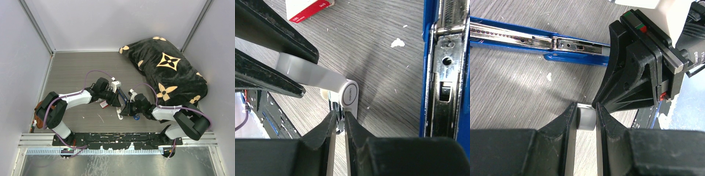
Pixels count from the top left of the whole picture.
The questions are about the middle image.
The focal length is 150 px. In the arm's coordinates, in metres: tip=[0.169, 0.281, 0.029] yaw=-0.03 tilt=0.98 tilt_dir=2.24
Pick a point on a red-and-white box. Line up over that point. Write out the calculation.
Red-and-white box: pixel (309, 8)
Where the gripper would land: (340, 114)
Gap right in the image ≈ -0.042 m
Gap up in the image ≈ 0.106 m
Image right, in the arm's axes = (cos(yaw), sin(yaw)) = (cos(-0.03), sin(-0.03)) = (1.000, -0.030)
Image up, in the arm's axes = (-sin(yaw), cos(yaw)) = (0.030, 1.000)
Move = gap right × image right + gap up × image up = -0.042 × (1.000, -0.030) + 0.106 × (0.030, 1.000) = (-0.039, 0.107) m
Target = tip + move = (0.169, 0.281) + (-0.039, 0.107) = (0.130, 0.388) m
Length of the move = √((-0.039)² + 0.107²) = 0.114 m
Lined up before moving (within 0.02 m)? 0.114 ≥ 0.02, so no
